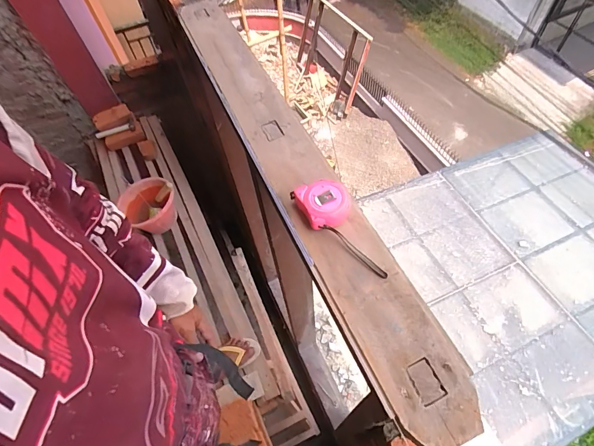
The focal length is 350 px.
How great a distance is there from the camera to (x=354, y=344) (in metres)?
0.517

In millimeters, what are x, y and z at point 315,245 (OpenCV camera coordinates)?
(32, 39, 610)

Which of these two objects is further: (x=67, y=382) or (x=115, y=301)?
(x=115, y=301)

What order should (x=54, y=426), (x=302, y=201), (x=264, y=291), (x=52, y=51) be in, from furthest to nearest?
(x=264, y=291), (x=52, y=51), (x=302, y=201), (x=54, y=426)

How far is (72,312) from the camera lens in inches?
9.34

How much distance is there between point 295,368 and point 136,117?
1.996 m

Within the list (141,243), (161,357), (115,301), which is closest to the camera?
(115,301)

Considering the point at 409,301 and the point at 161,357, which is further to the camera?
the point at 409,301

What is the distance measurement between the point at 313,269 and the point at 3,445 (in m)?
0.448

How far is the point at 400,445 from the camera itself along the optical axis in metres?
0.603

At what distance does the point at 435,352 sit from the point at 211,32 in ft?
3.224

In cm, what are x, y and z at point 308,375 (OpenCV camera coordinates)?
(8.1, 110.3, 254.5)

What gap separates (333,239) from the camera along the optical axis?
23.70 inches

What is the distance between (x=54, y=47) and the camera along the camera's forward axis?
1.818 meters

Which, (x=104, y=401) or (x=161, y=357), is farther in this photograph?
(x=161, y=357)

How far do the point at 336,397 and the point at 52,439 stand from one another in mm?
2367

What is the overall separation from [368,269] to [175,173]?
1.593m

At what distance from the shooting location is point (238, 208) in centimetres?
292.9

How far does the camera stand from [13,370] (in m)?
0.181

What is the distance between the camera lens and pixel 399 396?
18.54 inches

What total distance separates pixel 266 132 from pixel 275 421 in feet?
4.898

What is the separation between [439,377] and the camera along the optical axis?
1.573ft

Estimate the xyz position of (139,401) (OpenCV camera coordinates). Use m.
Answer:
(-0.128, 0.144, 0.285)
